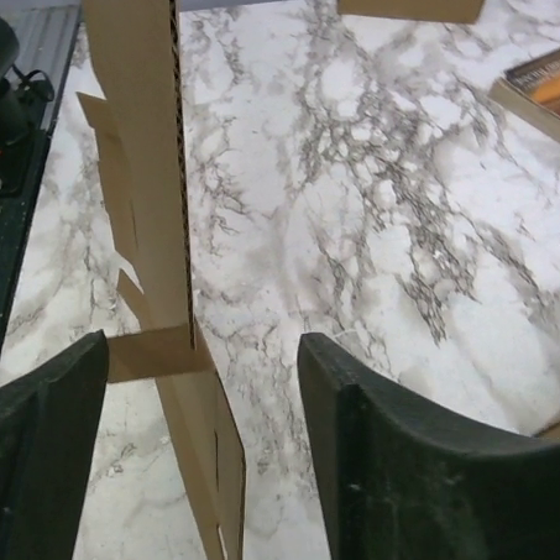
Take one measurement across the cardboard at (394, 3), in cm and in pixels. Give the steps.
Real size ≈ 17.8 cm
Opposite edges: (339, 3), (482, 3)
Size in pixels = 482 − 339 = 143 px
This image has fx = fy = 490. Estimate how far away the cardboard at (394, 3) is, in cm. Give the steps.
Distance from the camera = focal length × real size ÷ size in pixels = 490 × 17.8 ÷ 143 = 61.0 cm
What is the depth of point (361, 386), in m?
0.10
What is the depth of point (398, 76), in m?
0.58
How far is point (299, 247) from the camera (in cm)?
46.1
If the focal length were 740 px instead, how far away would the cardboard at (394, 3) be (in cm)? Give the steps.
Distance from the camera = focal length × real size ÷ size in pixels = 740 × 17.8 ÷ 143 = 92.1 cm
